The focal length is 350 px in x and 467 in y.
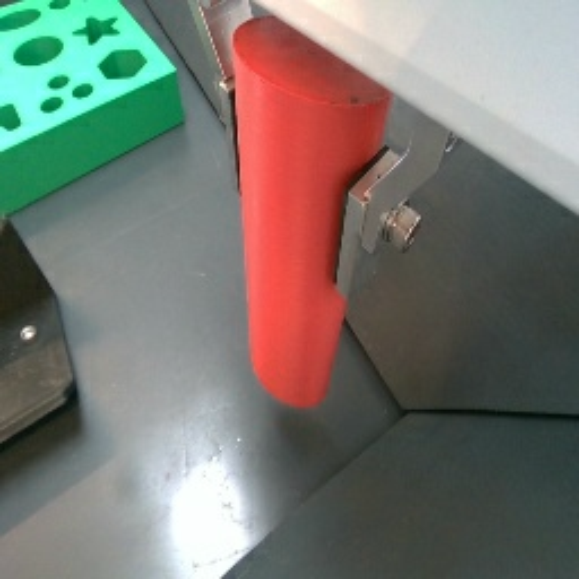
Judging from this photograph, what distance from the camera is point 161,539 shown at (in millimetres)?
228

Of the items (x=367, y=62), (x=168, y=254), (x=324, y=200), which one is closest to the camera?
(x=367, y=62)

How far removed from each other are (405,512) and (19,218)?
0.396m

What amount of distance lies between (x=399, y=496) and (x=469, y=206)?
0.495 feet

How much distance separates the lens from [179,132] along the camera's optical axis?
0.418 meters

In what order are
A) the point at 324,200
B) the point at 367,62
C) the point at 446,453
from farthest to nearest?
the point at 446,453 > the point at 324,200 > the point at 367,62

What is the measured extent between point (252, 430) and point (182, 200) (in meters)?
0.200

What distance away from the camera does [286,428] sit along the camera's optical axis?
263 mm

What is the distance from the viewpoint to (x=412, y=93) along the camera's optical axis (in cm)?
7.3

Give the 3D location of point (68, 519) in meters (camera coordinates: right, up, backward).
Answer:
(-0.142, -0.114, -0.232)

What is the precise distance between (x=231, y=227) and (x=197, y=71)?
0.208 meters

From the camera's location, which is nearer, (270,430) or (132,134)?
(270,430)

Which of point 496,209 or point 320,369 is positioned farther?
point 496,209

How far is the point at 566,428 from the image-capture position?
19.8cm

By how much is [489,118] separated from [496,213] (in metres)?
0.195

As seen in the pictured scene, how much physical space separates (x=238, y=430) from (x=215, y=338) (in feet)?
0.208

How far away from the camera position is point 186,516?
0.235m

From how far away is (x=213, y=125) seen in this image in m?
0.426

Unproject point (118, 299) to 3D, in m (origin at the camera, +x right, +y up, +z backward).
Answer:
(-0.145, -0.007, -0.310)

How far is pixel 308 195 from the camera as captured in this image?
0.395 ft

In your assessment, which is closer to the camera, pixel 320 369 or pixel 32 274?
pixel 320 369

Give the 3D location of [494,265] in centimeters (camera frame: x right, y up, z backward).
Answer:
(13.8, 1.2, -22.9)

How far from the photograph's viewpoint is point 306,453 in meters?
0.256
